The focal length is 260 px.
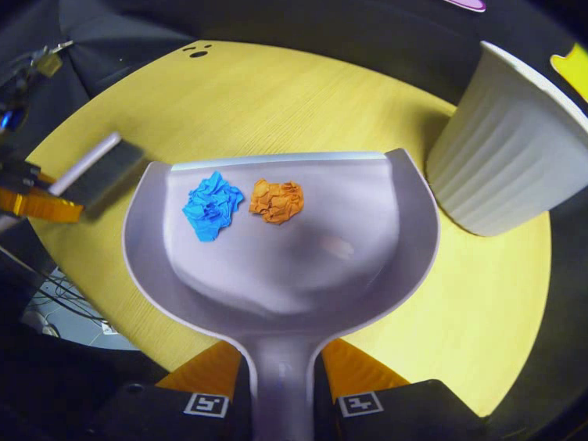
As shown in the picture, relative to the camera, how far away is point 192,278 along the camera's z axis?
0.522 feet

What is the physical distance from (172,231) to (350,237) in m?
0.134

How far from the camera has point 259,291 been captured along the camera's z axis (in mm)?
159

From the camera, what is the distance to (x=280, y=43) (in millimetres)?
373

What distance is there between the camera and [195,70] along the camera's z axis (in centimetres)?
33.5

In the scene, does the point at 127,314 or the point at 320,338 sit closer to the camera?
the point at 320,338

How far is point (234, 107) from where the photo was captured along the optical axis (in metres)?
0.282

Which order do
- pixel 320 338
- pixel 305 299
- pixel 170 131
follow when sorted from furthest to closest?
pixel 170 131 → pixel 305 299 → pixel 320 338

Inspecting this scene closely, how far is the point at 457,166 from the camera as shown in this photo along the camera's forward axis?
18.7cm

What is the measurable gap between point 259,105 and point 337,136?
0.110m

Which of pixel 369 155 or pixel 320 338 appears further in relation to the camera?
pixel 369 155

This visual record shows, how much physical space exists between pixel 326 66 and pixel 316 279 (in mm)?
374

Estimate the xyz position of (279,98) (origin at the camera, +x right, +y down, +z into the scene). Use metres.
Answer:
(-0.017, -0.179, 0.290)

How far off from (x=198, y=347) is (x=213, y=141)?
23.4cm

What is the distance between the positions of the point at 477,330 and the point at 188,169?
1.022ft

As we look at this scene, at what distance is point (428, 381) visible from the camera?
6.4cm

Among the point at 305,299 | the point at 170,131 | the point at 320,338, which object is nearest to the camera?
the point at 320,338

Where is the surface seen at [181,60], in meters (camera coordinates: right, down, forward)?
(-0.215, -0.362, 0.361)

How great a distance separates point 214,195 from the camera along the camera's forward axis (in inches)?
7.22

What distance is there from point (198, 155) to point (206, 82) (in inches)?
6.96

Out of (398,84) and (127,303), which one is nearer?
(127,303)

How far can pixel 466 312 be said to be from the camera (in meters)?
0.178

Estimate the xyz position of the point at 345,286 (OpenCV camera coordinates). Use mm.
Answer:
(35, 50, 159)
